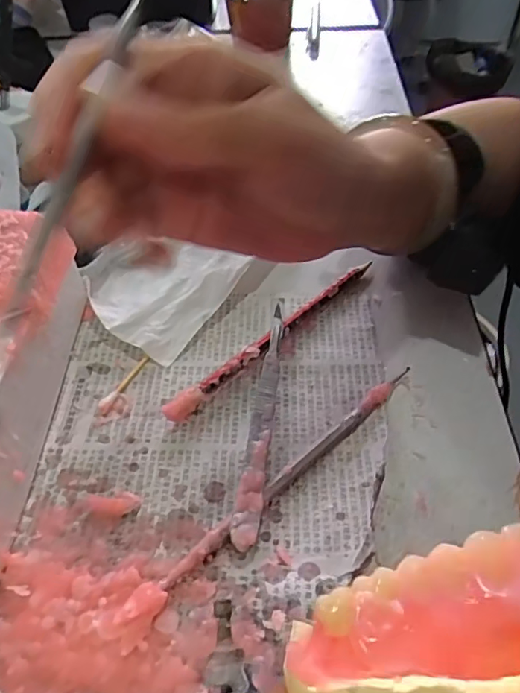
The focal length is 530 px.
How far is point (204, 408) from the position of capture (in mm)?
271

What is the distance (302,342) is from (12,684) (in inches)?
7.79

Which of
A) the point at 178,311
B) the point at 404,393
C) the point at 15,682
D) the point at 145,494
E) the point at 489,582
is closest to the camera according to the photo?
the point at 489,582

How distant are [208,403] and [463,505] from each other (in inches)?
5.10

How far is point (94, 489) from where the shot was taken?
245mm

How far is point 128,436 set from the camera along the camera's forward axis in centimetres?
26.1

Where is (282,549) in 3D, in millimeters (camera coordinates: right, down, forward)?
(10, 85, 223)

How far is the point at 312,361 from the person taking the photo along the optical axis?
289 mm

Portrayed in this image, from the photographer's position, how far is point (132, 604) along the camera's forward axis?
20.2 centimetres

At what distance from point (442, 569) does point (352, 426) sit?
0.514ft

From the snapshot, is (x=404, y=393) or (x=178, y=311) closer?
(x=404, y=393)

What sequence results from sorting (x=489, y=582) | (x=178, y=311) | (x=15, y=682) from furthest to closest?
(x=178, y=311), (x=15, y=682), (x=489, y=582)

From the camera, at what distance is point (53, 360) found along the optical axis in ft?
0.899

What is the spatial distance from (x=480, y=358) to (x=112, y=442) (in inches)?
7.81

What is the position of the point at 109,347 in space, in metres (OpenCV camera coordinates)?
(-0.085, 0.001, 0.299)

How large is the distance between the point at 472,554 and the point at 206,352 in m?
0.211

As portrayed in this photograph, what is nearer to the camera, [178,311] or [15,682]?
[15,682]

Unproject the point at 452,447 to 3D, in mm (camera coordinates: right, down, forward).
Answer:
(92, 48, 255)

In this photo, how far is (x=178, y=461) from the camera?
0.251m

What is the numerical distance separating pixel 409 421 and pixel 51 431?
17.8cm

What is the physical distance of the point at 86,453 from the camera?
10.05 inches

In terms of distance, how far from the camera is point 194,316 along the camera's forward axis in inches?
11.99

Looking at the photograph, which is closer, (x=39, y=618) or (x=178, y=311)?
(x=39, y=618)
